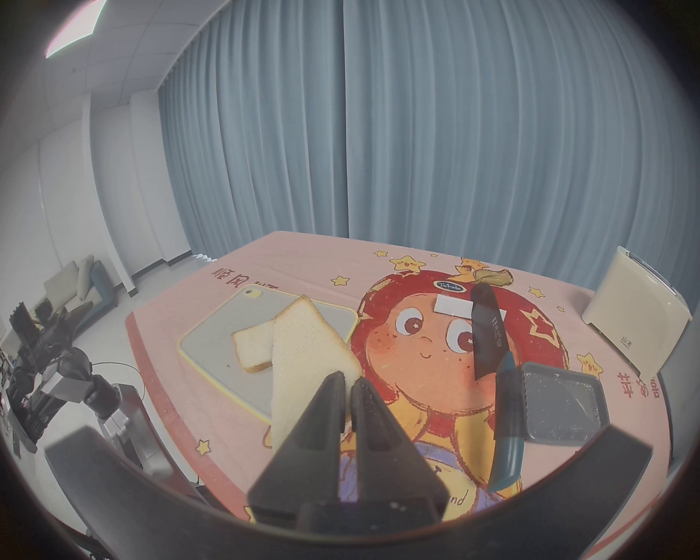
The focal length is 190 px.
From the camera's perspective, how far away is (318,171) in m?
1.013

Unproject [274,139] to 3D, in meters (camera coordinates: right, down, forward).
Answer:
(-0.519, -0.967, 1.062)

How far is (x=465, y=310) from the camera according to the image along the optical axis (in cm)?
27.0

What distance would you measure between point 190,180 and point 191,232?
908 millimetres

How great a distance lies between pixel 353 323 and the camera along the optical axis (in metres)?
0.277

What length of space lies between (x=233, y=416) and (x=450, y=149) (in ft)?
3.510

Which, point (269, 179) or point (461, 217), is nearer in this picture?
point (461, 217)

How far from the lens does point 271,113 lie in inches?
37.21

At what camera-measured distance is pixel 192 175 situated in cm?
162.7

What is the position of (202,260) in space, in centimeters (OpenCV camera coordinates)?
(-228.1, -31.6, 245.8)

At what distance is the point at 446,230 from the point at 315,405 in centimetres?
100.2

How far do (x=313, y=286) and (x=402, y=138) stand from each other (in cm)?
85.5

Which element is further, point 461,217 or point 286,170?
point 286,170

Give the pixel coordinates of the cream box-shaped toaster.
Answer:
(634, 314)

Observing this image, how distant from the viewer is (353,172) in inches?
35.48

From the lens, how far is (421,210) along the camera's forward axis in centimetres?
89.4

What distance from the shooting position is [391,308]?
307 mm

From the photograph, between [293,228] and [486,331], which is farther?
[293,228]
